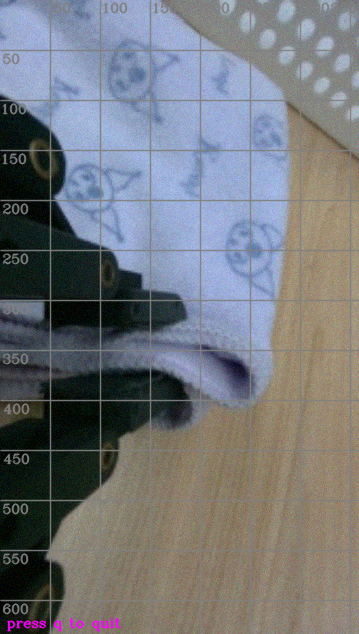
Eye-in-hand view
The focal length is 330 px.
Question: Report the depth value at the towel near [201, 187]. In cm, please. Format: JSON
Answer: {"value_cm": 10.2}

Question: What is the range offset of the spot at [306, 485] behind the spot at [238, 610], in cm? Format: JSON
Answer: {"value_cm": 2.7}

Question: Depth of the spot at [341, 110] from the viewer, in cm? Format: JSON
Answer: {"value_cm": 21.3}

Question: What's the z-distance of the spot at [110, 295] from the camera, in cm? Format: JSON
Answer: {"value_cm": 7.0}

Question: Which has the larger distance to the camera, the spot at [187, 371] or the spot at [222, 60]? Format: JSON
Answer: {"value": "spot at [222, 60]"}

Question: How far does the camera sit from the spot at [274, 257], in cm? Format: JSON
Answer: {"value_cm": 10.6}

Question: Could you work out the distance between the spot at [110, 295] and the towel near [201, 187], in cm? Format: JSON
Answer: {"value_cm": 5.2}

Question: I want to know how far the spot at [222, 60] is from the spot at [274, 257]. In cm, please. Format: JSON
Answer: {"value_cm": 9.5}

